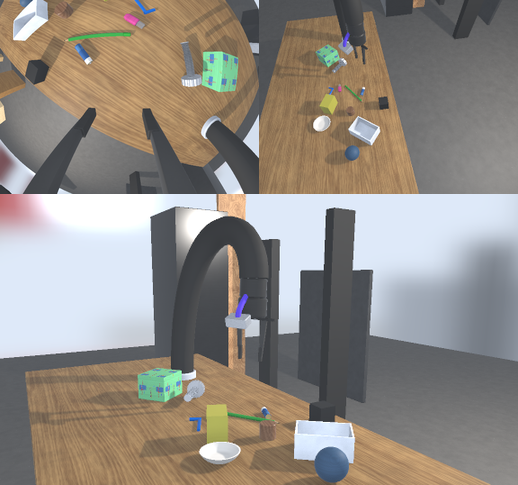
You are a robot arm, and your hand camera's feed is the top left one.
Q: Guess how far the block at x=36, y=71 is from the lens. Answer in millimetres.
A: About 149 millimetres.
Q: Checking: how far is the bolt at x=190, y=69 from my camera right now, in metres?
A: About 0.178 metres.
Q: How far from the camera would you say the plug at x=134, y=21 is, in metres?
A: About 0.160 metres.
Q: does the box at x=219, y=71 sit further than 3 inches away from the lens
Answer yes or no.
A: Yes.
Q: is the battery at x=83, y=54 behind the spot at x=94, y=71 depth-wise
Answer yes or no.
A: No.
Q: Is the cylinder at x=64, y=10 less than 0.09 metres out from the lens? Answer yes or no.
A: No.
